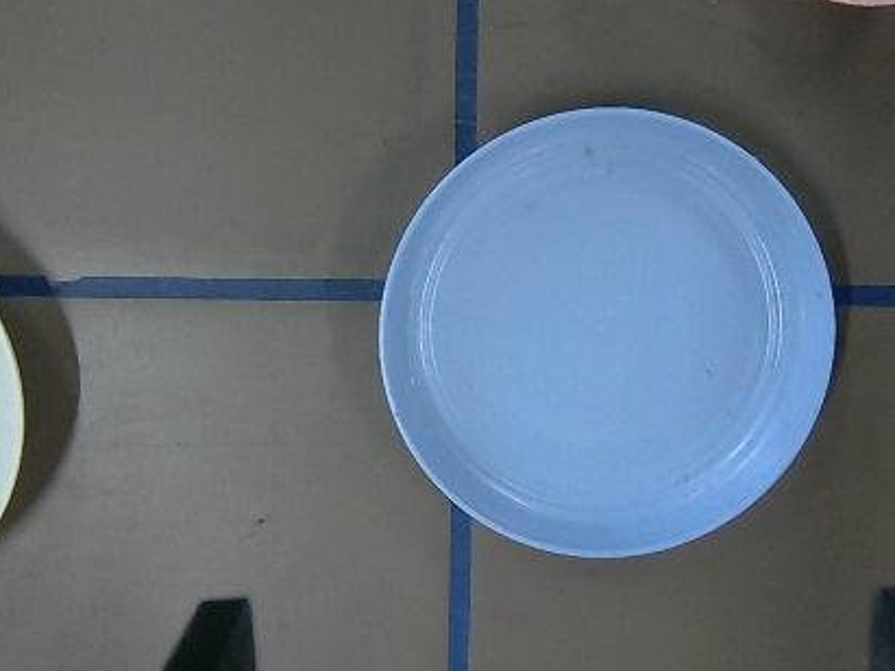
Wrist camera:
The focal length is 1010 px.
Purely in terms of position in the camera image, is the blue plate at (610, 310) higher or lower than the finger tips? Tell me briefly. In the camera image, the blue plate at (610, 310) appears higher than the finger tips.
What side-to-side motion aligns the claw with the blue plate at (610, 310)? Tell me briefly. 4.6 centimeters right, more or less.
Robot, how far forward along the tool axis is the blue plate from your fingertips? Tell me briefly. 30.4 centimeters forward.
